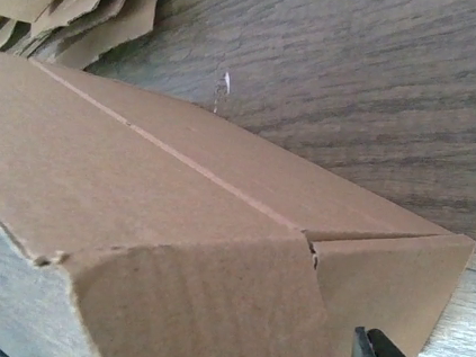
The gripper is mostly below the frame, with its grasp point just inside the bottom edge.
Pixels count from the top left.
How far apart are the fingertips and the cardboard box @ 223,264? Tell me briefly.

4.1 cm.

